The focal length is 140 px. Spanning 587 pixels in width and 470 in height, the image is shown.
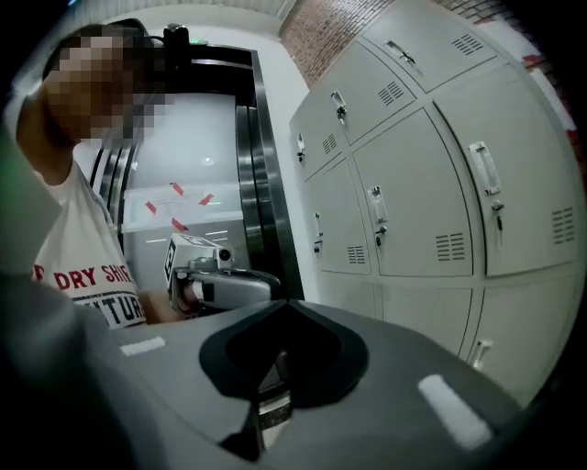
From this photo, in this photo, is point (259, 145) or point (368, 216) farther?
point (259, 145)

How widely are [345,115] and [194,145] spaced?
880 millimetres

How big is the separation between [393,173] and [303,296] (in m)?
0.606

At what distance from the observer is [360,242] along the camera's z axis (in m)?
0.448

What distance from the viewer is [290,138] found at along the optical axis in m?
0.744

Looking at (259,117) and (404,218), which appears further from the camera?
(259,117)

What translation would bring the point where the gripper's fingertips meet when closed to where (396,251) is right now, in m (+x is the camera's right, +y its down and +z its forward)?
(0.302, 0.000, 0.236)

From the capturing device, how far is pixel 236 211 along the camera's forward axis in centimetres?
76.3

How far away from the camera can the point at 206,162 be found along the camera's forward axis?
0.716 metres

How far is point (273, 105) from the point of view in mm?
762

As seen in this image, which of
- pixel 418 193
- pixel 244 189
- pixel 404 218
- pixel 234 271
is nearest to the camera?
pixel 234 271

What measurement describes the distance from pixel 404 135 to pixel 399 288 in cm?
43.2

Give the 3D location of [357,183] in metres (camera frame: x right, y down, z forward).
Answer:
(0.215, -0.170, 0.429)

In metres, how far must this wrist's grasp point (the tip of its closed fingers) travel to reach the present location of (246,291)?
0.037

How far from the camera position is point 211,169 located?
72.4cm

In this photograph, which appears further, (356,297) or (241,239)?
(241,239)

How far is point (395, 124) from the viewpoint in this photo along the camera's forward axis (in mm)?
274

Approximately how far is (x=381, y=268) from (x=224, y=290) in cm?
44.1

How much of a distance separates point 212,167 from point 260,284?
0.888 m

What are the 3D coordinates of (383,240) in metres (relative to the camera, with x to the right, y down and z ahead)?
(0.272, 0.020, 0.375)

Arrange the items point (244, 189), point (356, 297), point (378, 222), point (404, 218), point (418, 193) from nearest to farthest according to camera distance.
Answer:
point (418, 193)
point (404, 218)
point (378, 222)
point (356, 297)
point (244, 189)

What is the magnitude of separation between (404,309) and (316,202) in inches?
20.85

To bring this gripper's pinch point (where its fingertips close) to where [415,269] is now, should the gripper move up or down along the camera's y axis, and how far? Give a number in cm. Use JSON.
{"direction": "down", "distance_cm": 4.4}

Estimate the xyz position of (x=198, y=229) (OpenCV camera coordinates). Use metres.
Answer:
(-0.504, -0.023, 0.653)

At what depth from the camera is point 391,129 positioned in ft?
0.948

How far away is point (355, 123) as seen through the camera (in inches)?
14.97

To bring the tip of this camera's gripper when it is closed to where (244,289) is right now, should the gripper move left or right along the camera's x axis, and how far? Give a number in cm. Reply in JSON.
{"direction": "left", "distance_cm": 3.7}
